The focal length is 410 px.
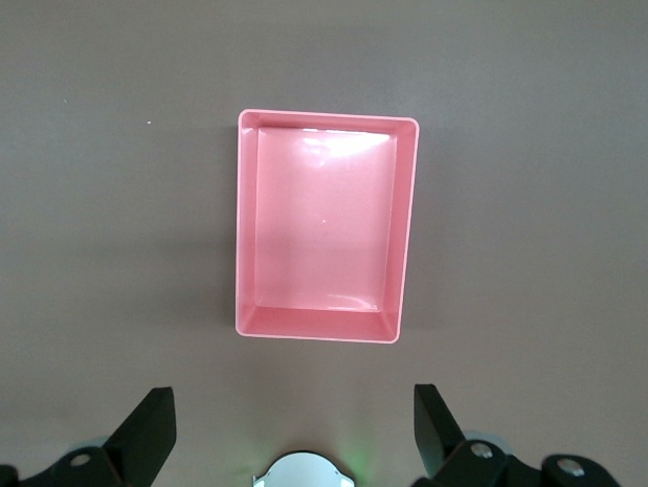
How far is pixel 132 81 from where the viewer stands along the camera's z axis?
621mm

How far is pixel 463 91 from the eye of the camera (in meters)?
0.621

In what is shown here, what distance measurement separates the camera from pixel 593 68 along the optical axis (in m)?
0.613

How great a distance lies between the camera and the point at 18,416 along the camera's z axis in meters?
0.736

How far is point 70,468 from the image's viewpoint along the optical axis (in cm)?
9.9

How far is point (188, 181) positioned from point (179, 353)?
0.301 meters

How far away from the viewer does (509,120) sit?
0.630 metres

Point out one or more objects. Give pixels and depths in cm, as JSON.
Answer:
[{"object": "pink bin", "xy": [325, 225], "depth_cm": 66.6}]

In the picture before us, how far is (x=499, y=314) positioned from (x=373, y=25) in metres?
0.510

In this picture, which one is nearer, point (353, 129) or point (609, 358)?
point (353, 129)

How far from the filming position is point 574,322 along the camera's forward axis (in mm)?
695

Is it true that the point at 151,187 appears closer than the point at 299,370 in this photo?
Yes

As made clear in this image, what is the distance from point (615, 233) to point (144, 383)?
33.37 inches

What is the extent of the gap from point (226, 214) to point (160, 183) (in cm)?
11.6

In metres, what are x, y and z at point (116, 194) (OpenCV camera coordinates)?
(-0.338, -0.080, 0.655)

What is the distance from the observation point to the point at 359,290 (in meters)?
0.688

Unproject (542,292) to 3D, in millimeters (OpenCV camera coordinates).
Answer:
(371, 83, 685)

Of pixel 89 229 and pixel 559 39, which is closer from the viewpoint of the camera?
pixel 559 39
